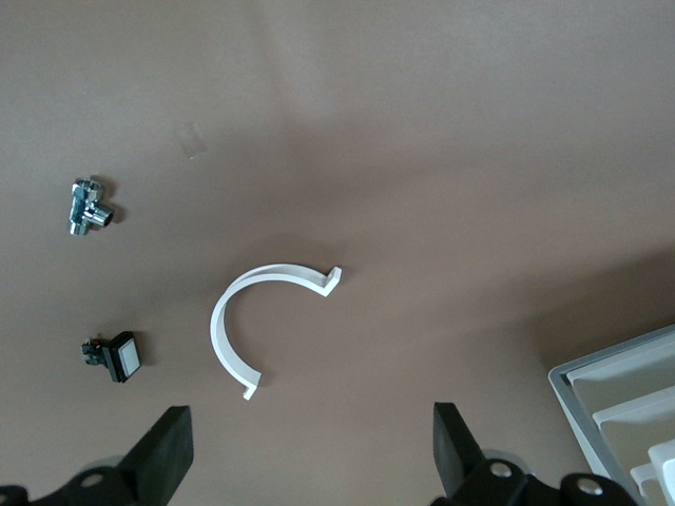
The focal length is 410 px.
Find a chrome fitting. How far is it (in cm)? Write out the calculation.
Pixel: (88, 206)
Edges: (91, 179), (91, 227)
Size in pixels = 227 - 179 = 48 px
True size ≈ 5.1 cm
Distance = focal length * true size / size in pixels = 410 * 5.1 / 48 = 43.6 cm
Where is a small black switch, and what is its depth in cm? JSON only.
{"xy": [115, 356], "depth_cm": 45.8}
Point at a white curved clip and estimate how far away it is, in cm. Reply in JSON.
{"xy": [218, 330], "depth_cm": 45.8}
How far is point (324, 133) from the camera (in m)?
0.38
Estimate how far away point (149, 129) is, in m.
0.39
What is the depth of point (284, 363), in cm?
48.8
